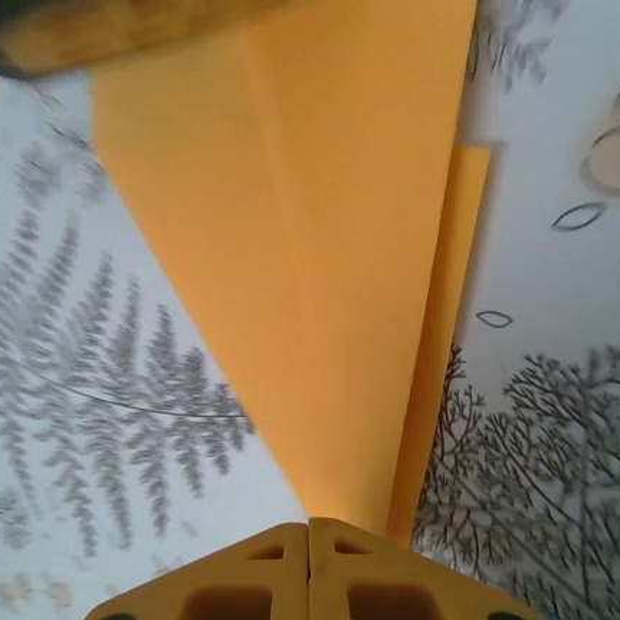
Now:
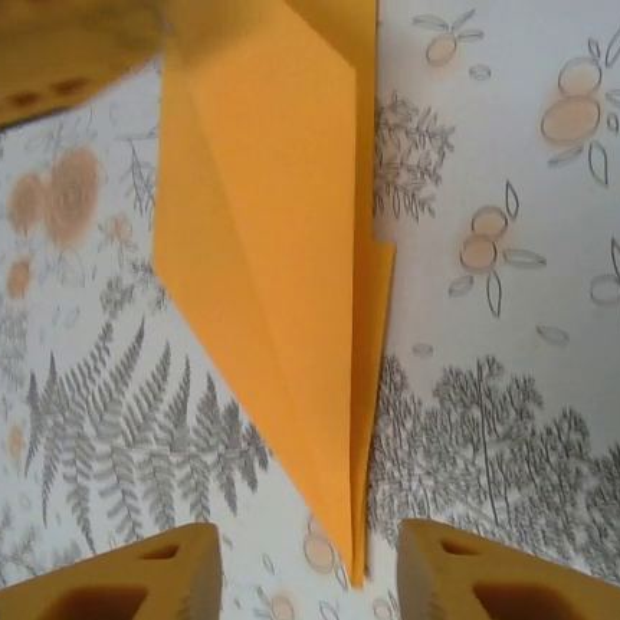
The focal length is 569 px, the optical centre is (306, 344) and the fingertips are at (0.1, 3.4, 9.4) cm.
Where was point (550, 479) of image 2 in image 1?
out of view
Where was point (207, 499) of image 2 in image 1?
[165, 470]
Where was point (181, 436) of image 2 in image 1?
[128, 383]
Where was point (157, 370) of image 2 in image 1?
[94, 288]
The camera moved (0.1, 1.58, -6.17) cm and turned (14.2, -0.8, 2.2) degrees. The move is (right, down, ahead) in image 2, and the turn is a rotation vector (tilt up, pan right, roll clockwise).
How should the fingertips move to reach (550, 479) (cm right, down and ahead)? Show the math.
In image 1: out of view, so can't triangulate
Estimated depth ≈ 13.1 cm
Right of the camera = (x - centre x) × depth / focal length = (550 - 306) × 13.1 / 569 = 5.6 cm
Down from the camera = (y - centre y) × depth / focal length = (479 - 344) × 13.1 / 569 = 3.1 cm
Offset = (right, down, depth) - fingertips = (5.6, 3.1, 13.1) - (0.1, 3.4, 9.4) = (5.5, -0.3, 3.7) cm
Between the fingers? no
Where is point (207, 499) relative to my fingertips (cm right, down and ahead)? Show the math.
In image 1: (165, 470)
Lens distortion: small
With the camera's turn undone = (165, 470) rotated by (-14.2, 0.8, -2.2) degrees = (169, 635)
Disparity in y = 635 - 499 = 136 px
Pixels from centre = 635 - 344 = 291 px
Depth = (focal length × move down - pixels from centre × move ahead) / disparity = (569 × 1.58 - 291 × (-6.17)) / 136 = (899.02 - (-1795.47)) / 136 = 2694.49 / 136 = 19.8 cm
Right of the camera = (x - centre x) × depth / focal length = (207 - 306) × 19.8 / 569 = -3.4 cm
Down from the camera = (y - centre y) × depth / focal length = (499 - 344) × 19.8 / 569 = 5.4 cm
Offset = (right, down, depth) - fingertips = (-3.4, 5.4, 19.8) - (0.1, 3.4, 9.4) = (-3.5, 2.0, 10.4) cm
Between the fingers? no
